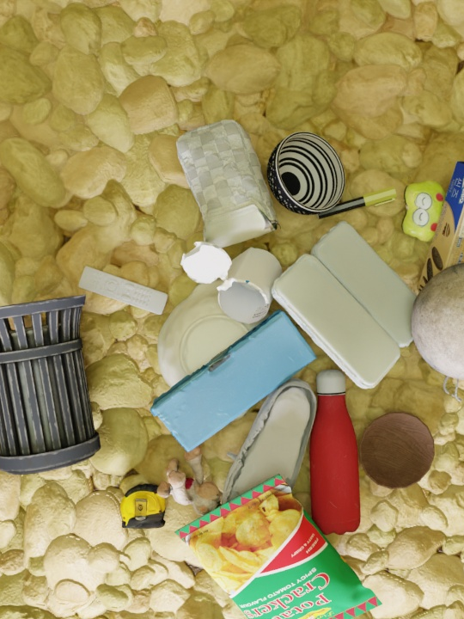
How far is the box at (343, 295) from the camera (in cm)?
114.8
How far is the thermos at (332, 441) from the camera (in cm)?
117.2
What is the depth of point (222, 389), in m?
1.10
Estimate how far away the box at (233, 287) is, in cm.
112.7
